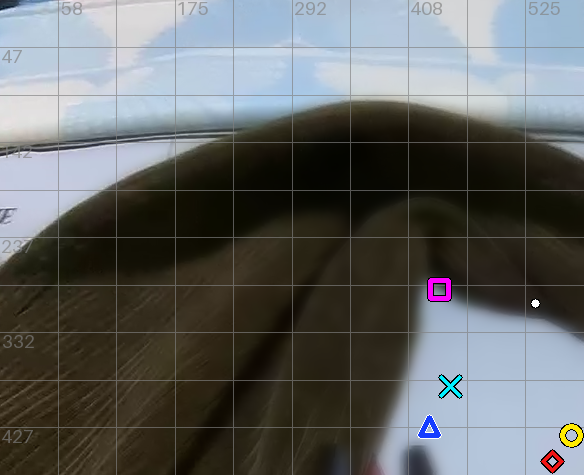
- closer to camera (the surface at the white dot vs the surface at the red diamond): surface at the red diamond
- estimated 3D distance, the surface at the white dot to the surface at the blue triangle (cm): 6.8
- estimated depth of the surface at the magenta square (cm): 23.6
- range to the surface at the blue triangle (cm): 19.0
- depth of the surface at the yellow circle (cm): 18.4
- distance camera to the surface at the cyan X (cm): 20.1
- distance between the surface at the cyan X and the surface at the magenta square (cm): 4.6
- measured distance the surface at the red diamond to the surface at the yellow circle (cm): 1.3
